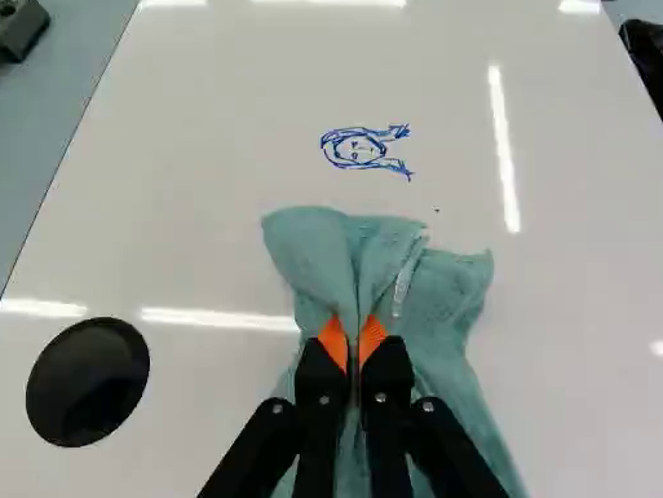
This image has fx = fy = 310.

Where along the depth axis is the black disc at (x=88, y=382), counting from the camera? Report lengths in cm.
21.8
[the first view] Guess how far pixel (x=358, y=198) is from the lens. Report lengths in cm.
27.6
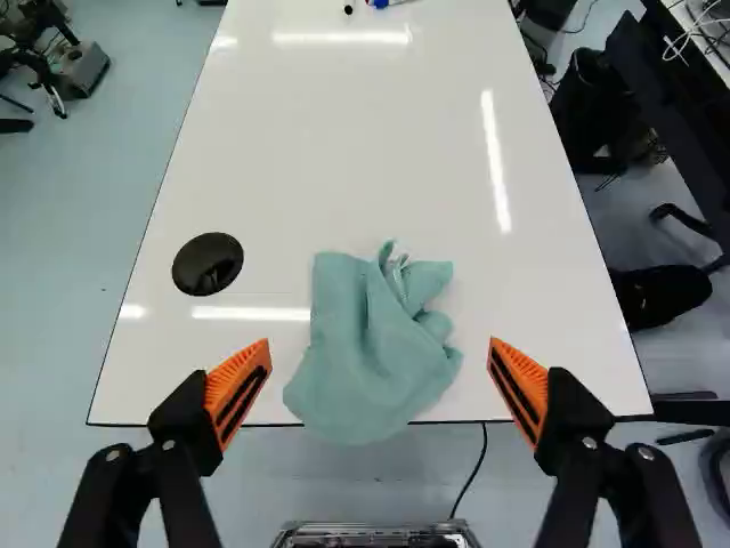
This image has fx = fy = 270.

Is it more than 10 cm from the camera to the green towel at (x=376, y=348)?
Yes
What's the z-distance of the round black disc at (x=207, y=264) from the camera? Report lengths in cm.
34.0
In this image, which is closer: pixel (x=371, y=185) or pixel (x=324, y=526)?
pixel (x=371, y=185)
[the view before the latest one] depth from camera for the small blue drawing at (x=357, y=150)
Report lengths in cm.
30.1
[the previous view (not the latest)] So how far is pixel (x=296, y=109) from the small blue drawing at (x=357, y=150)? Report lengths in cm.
8.2
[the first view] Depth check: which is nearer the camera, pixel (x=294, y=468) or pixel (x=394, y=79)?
pixel (x=294, y=468)
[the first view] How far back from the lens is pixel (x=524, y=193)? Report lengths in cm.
26.9
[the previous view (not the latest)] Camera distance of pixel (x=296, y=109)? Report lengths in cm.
32.9
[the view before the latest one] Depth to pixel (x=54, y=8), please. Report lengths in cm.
195.6
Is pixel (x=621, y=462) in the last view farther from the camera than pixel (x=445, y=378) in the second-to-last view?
No
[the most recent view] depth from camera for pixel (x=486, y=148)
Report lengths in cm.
41.0
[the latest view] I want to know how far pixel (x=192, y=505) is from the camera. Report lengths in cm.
8.4
